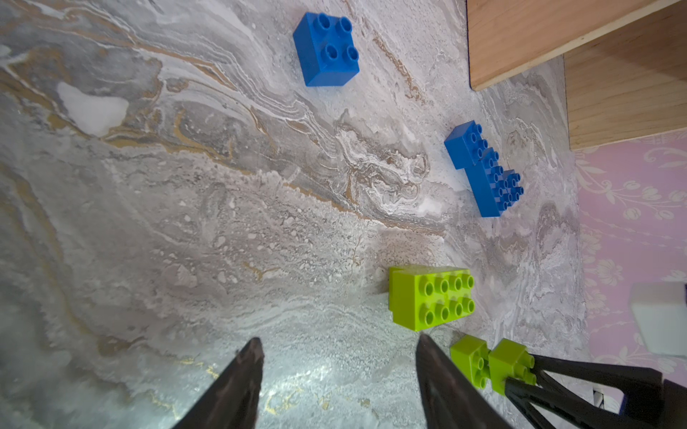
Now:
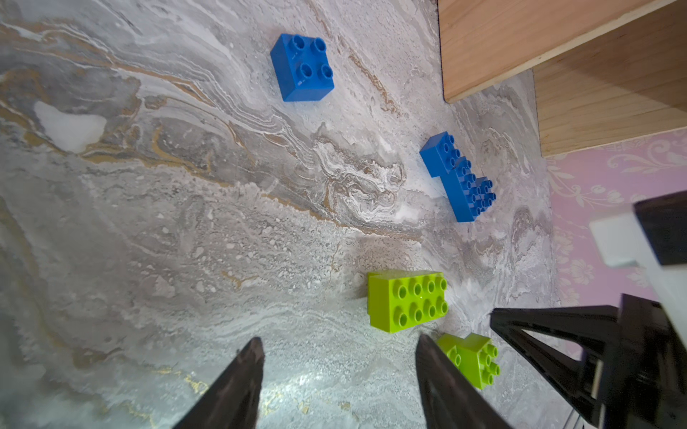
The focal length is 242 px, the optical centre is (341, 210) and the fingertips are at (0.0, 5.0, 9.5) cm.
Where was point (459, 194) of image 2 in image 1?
[485, 187]
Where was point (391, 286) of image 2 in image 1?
[417, 282]
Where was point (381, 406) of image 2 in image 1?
[401, 404]
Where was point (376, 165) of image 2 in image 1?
[399, 155]
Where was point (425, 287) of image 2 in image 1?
[452, 285]
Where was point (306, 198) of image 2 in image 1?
[328, 188]
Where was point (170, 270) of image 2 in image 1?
[192, 259]
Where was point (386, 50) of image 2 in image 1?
[411, 33]
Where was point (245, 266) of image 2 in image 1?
[266, 257]
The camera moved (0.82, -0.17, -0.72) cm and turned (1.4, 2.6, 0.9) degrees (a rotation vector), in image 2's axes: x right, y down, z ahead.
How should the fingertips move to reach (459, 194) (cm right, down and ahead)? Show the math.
Same point in image 1: (485, 187)
Lens distortion: small
With the camera's turn undone = (485, 187) rotated by (-1.4, -2.6, -0.9) degrees = (470, 191)
Shift in x = 470 - 459 = 11 px
Pixels from centre = 470 - 341 = 129 px
Depth = (focal length · move right - pixels from centre · move ahead) / shift = (242 · 0.82 - 129 · (-0.72)) / 11 = (198.44 - (-92.88)) / 11 = 291.32 / 11 = 26.5 cm
Right of the camera ≈ 13.0 cm
Down from the camera ≈ -1.6 cm
From the fingertips = (right, down, depth) - fingertips = (13.0, -1.6, 26.5) - (0.0, 5.0, 9.5) = (13.0, -6.6, 17.0) cm
Between the fingers? no
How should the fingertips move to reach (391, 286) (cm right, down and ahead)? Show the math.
Same point in image 1: (417, 282)
Lens distortion: small
With the camera's turn undone = (417, 282) rotated by (-1.4, -2.6, -0.9) degrees = (407, 286)
Shift in x = 407 - 391 = 16 px
Pixels from centre = 407 - 341 = 66 px
Depth = (focal length · move right - pixels from centre · move ahead) / shift = (242 · 0.82 - 66 · (-0.72)) / 16 = (198.44 - (-47.52)) / 16 = 245.96 / 16 = 15.4 cm
Right of the camera ≈ 3.2 cm
Down from the camera ≈ 4.5 cm
From the fingertips = (right, down, depth) - fingertips = (3.2, 4.5, 15.4) - (0.0, 5.0, 9.5) = (3.2, -0.5, 5.9) cm
Between the fingers? no
